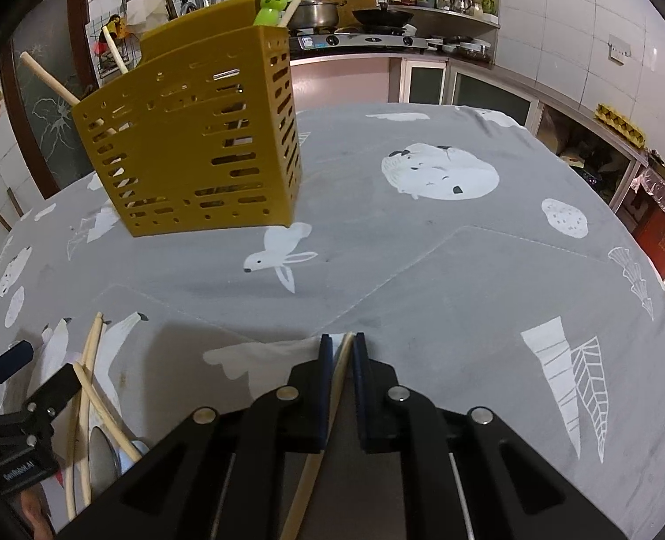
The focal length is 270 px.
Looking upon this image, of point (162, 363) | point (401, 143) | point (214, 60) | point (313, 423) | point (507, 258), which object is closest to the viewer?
point (313, 423)

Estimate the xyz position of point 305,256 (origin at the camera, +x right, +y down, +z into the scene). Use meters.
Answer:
(-0.016, -0.008, 0.160)

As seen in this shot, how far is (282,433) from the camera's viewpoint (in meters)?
0.07

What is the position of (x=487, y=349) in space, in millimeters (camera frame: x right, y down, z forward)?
(77, 40, 115)

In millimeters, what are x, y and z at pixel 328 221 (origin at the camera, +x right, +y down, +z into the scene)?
(-3, -32, 177)

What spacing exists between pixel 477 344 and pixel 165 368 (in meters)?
0.16

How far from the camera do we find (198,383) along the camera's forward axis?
0.11 metres

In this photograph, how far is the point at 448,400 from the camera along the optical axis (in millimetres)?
103

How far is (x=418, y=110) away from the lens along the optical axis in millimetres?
308

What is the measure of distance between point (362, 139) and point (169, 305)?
227 mm

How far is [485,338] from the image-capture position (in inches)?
4.69

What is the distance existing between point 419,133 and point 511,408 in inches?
10.65

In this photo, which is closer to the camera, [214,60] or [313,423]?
[313,423]

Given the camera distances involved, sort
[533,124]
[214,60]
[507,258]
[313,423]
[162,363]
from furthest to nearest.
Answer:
1. [533,124]
2. [507,258]
3. [162,363]
4. [214,60]
5. [313,423]

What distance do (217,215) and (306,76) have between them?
100.7 centimetres

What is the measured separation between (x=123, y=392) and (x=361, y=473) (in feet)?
0.43

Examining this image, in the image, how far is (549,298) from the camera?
0.13 meters

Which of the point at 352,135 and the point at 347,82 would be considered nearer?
the point at 352,135

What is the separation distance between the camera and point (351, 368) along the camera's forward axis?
0.12m

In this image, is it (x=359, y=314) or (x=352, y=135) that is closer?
(x=359, y=314)

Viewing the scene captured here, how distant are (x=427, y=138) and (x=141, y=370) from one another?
317mm

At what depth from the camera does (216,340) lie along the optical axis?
12.9cm

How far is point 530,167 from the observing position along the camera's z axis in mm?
224
